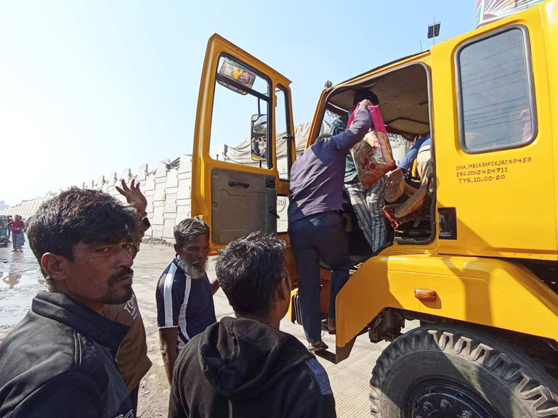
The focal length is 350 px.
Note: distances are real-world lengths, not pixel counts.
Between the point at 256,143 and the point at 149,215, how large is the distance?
17.0 metres

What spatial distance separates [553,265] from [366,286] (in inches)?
40.0

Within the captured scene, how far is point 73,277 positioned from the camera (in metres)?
1.06

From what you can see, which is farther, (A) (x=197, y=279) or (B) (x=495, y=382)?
(A) (x=197, y=279)

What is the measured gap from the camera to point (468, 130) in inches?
80.4

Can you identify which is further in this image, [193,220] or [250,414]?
[193,220]

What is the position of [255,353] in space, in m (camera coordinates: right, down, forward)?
(-0.08, 0.45, 1.09)

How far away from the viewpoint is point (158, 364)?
13.4 feet

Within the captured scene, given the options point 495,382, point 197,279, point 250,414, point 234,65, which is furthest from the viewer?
point 234,65

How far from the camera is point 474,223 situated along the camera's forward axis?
1.97 meters

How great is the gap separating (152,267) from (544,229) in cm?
1104

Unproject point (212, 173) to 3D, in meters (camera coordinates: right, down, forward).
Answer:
(-0.53, -0.28, 2.73)

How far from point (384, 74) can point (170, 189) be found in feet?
51.8

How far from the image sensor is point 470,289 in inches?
72.0

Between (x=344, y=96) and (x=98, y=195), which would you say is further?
(x=344, y=96)

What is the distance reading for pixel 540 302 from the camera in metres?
1.64

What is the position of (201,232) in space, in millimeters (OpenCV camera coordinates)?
(-552, 167, 2458)

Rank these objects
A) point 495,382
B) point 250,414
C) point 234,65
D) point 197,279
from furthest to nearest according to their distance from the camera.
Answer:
point 234,65 → point 197,279 → point 495,382 → point 250,414

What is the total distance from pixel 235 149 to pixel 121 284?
923 cm

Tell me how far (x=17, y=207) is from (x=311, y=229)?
88.5 meters

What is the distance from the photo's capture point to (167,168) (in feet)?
58.1

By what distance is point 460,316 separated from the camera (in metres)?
1.84

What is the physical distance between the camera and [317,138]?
10.2 feet
